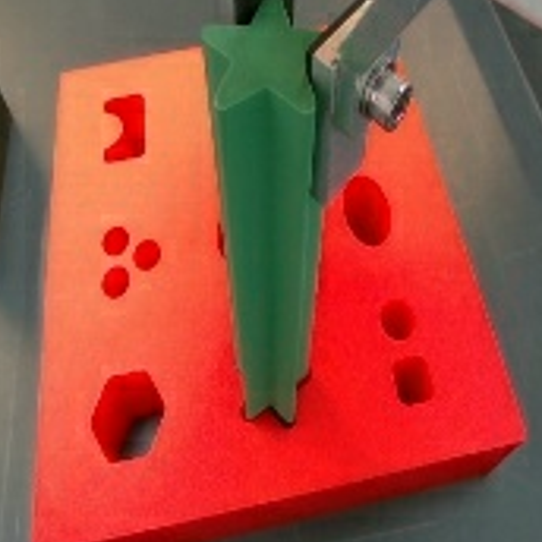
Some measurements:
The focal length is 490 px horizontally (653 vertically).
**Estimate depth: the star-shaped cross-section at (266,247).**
Roughly 15.9 cm.

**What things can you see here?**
A green star-shaped piece, a red block with shaped holes, metal gripper parts with a bolt, and a grey surface.

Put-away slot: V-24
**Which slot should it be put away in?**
Slot V-24

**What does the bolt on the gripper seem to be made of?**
Shiny metal

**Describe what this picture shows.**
A gripper holds a tall green star-shaped piece upright at a hole in a red block that has several other shaped holes, on a grey surface.

